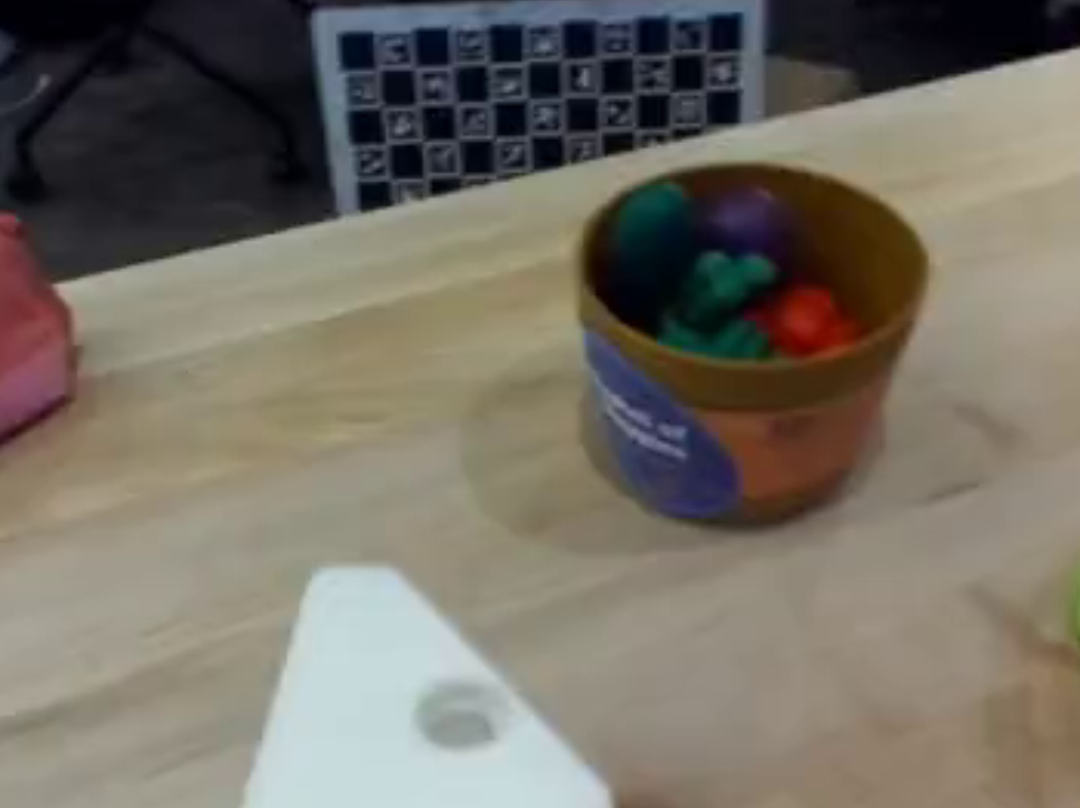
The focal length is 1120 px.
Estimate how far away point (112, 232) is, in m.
2.335
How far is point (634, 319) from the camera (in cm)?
48.3
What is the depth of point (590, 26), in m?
1.596
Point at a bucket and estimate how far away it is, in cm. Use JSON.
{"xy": [726, 436], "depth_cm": 42.8}
